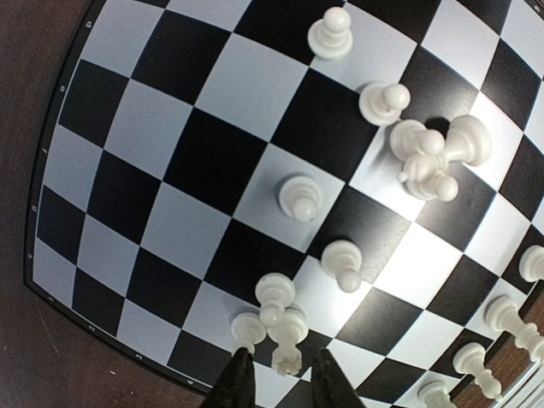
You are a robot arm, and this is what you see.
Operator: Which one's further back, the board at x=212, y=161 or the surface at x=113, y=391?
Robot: surface at x=113, y=391
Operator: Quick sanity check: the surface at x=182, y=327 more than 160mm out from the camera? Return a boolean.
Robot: false
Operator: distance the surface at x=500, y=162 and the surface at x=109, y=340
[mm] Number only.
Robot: 216
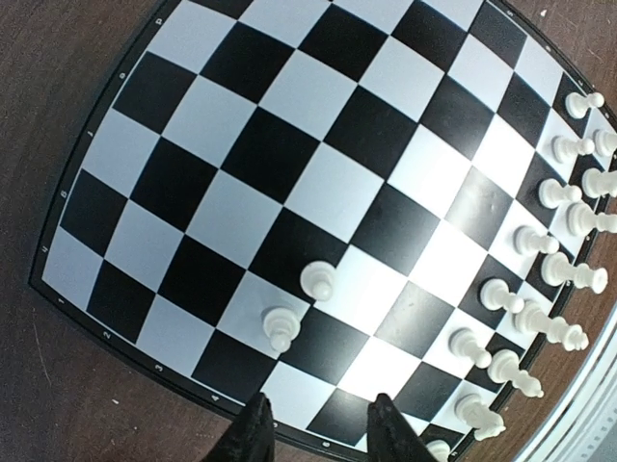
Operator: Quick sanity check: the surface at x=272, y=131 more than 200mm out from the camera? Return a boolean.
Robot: false
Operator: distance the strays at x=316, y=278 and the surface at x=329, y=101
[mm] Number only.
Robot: 76
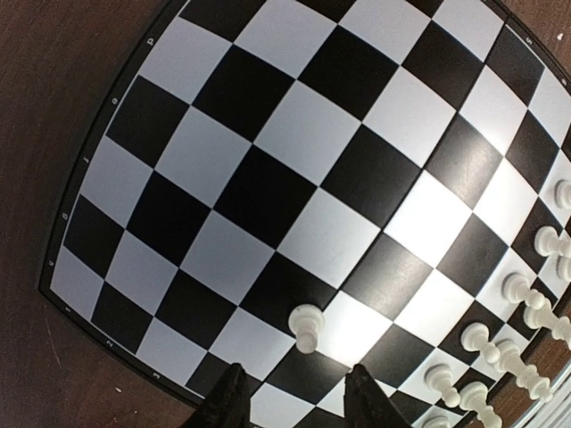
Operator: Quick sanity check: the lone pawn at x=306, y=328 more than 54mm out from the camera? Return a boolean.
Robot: true
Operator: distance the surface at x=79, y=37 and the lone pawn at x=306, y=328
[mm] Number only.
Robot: 198
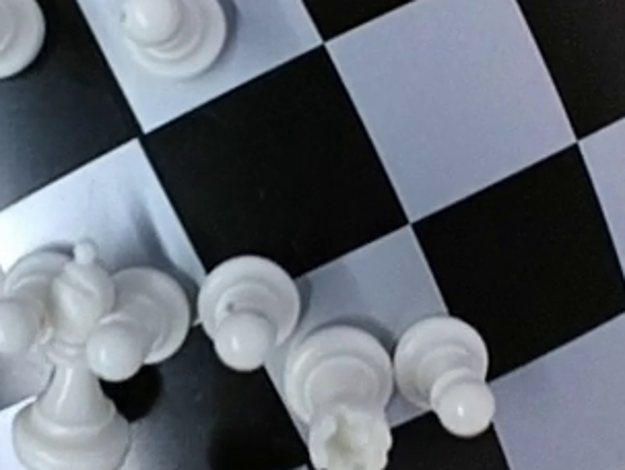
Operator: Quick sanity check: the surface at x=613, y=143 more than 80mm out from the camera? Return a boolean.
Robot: true
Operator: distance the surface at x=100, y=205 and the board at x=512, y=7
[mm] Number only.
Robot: 74
